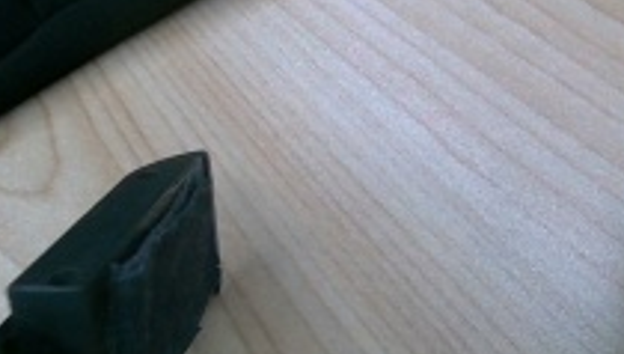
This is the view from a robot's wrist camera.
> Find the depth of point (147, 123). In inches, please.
4.8 inches
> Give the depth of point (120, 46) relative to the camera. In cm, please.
13.1 centimeters
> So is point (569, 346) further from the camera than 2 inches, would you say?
Yes
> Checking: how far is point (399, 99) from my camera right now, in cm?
11.8 centimeters
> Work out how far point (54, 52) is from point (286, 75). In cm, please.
4.3 centimeters
